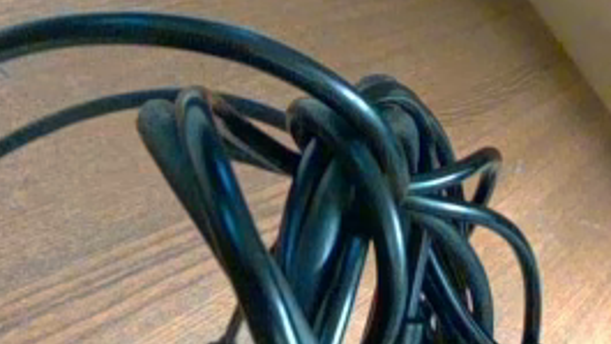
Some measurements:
Which one is closer up, pixel (526, 19) or pixel (68, 1)?

Pixel (68, 1) is closer.

How do pixel (35, 199) and pixel (430, 91) compare, which is closer to the camera?

It looks like pixel (35, 199) is nearer.

Measure how far pixel (35, 199) and pixel (68, 1) are from each other. (in inches)

Just about 5.9 in.

how far away is pixel (353, 137) from the camera in this shot
(in inches)

It's about 3.7 in away.

How much distance separates the camera from pixel (21, 118) in inches?

About 16.6 in.

Pixel (506, 128) is how far from the camera in inches?

I'd say 29.1 in.

